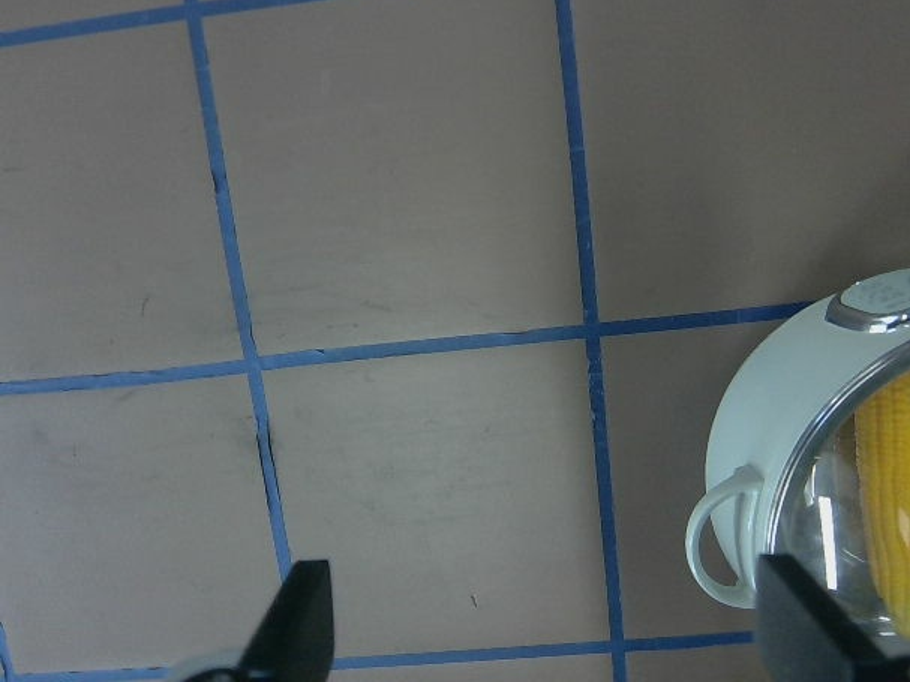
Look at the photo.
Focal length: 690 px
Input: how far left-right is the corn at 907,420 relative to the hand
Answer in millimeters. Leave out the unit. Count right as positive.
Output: 217
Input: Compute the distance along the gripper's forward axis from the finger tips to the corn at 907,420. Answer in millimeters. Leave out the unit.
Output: 213
